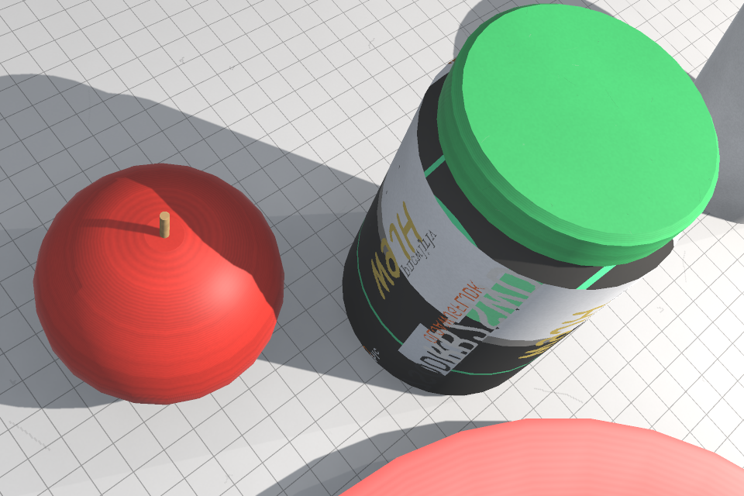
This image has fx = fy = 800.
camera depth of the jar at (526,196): 6.9 in
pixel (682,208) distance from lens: 7.3 in
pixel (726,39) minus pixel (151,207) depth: 3.6 in
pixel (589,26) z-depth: 8.0 in
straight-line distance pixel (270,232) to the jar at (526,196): 3.5 in
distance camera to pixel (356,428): 10.5 in
